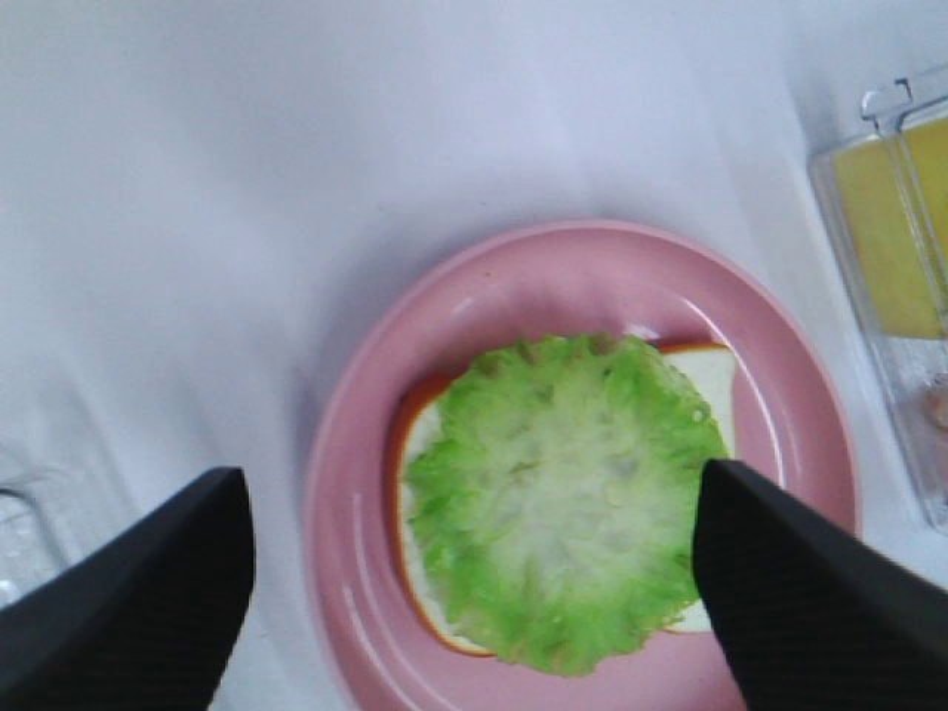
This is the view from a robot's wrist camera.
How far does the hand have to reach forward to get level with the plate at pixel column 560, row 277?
Roughly 156 mm
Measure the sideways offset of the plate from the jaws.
35 mm right
